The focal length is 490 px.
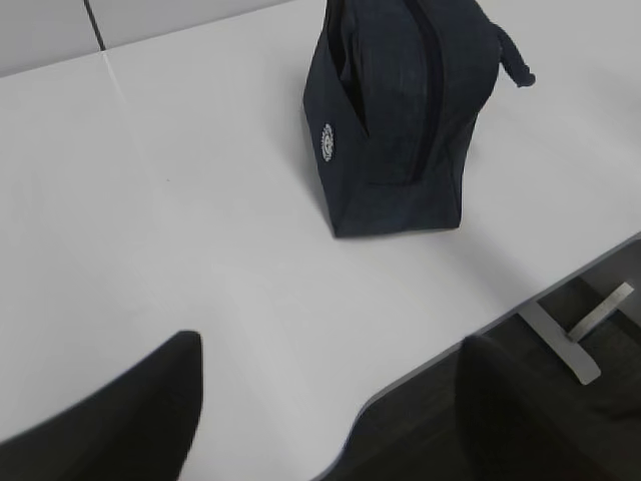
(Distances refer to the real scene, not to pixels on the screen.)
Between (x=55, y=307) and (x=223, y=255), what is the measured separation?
0.135m

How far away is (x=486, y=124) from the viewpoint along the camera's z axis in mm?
532

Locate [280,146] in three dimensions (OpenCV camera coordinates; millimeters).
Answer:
(-41, -81, 512)

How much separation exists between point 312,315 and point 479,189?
0.206m

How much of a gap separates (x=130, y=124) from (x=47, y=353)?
26.5 cm

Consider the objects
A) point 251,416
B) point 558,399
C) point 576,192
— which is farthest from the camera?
point 576,192

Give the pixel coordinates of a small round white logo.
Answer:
(328, 142)

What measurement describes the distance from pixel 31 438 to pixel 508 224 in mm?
426

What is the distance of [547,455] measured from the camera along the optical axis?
0.253ft

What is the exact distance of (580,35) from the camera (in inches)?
25.37

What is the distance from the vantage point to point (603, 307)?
1.015m

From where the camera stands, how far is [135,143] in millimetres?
517

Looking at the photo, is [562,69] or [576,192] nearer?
[576,192]

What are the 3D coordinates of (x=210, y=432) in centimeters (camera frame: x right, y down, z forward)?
(-7.2, 13.7, 32.8)

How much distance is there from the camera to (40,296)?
39.8 centimetres

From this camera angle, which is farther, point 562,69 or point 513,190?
point 562,69

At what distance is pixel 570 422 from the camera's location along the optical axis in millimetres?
79

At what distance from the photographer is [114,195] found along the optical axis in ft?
1.536
